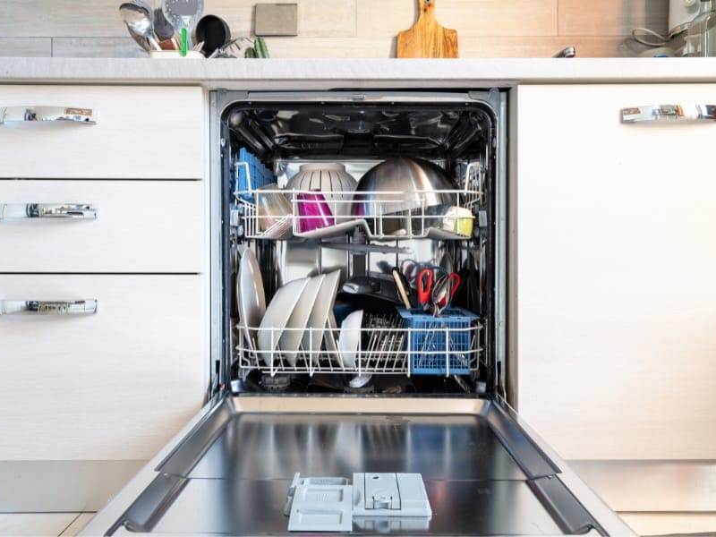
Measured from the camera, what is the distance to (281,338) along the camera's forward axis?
1137 millimetres

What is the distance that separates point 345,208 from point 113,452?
623 mm

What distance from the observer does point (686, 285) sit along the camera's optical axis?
3.26 feet

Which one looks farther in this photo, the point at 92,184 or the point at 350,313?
the point at 350,313

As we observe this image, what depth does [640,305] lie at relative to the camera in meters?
0.99

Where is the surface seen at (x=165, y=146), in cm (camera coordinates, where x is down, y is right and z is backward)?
(-21, -33, -99)

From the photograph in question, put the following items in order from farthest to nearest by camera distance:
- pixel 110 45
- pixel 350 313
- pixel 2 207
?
1. pixel 110 45
2. pixel 350 313
3. pixel 2 207

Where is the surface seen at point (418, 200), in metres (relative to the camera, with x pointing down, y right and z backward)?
(-0.12, 0.11, -1.08)

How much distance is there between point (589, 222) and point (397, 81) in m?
0.40

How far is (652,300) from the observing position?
994mm

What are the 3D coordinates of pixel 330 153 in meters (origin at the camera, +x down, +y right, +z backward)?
(-0.29, -0.07, -1.46)

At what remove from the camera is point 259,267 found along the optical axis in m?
1.26

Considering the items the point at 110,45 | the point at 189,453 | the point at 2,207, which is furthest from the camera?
the point at 110,45

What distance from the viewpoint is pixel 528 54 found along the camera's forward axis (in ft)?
5.14

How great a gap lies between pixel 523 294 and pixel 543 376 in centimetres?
14

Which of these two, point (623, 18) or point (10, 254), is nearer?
point (10, 254)

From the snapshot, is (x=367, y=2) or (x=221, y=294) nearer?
(x=221, y=294)

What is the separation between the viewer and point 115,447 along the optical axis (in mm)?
999

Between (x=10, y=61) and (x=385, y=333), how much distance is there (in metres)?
0.83

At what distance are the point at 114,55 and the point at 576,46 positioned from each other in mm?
1232

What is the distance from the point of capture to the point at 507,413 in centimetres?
94

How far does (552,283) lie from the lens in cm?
100

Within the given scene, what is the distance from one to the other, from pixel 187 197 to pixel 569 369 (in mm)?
710
